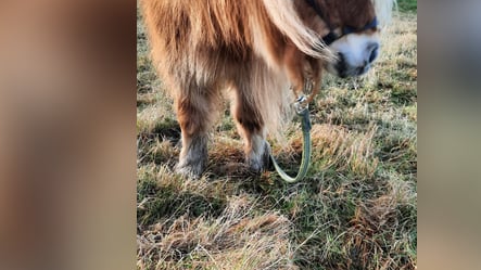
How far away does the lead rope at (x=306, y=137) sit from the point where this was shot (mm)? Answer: The lead rope at (x=306, y=137) sits about 1685 millimeters away.
